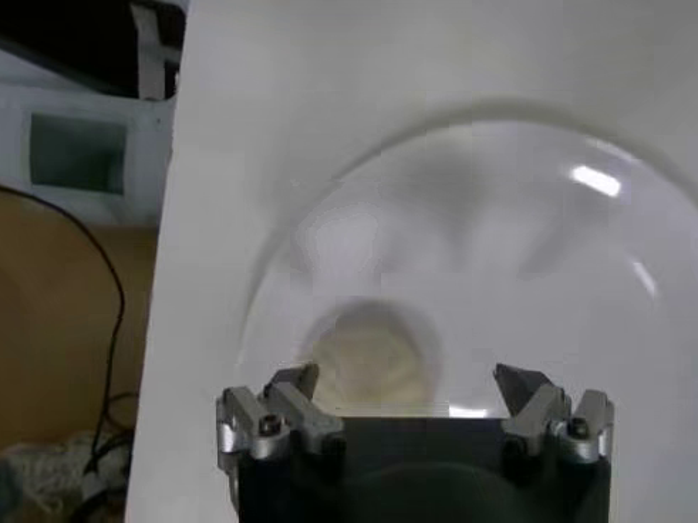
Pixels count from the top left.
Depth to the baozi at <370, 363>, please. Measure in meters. 0.260 m.
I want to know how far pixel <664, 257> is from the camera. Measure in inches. 11.0 in.
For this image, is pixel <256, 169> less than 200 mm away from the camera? No.
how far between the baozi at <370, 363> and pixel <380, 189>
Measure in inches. 4.1 in.
